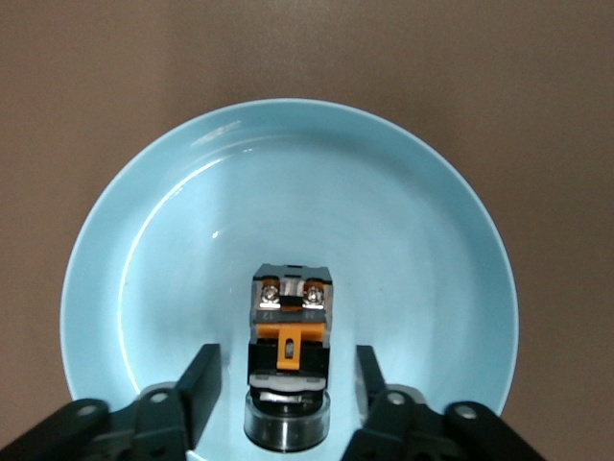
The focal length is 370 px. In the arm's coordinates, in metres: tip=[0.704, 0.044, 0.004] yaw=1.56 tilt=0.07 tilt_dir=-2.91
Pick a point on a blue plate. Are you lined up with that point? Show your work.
Blue plate: at (275, 181)
Going straight down, the gripper lands at: (286, 375)
Gap right in the image ≈ -0.002 m
Gap up in the image ≈ 0.085 m
Image right, in the arm's axes = (cos(yaw), sin(yaw)) = (cos(1.56), sin(1.56)) = (0.011, 1.000)
Image up, in the arm's axes = (-sin(yaw), cos(yaw)) = (-1.000, 0.011)
Move = gap right * image right + gap up * image up = -0.002 * (0.011, 1.000) + 0.085 * (-1.000, 0.011) = (-0.085, -0.001) m
New position = tip + move = (0.704, 0.044) + (-0.085, -0.001) = (0.619, 0.043) m
Length of the move = sqrt((-0.085)^2 + (-0.001)^2) = 0.085 m
Lined up (within 0.02 m)? 0.085 >= 0.02, so no
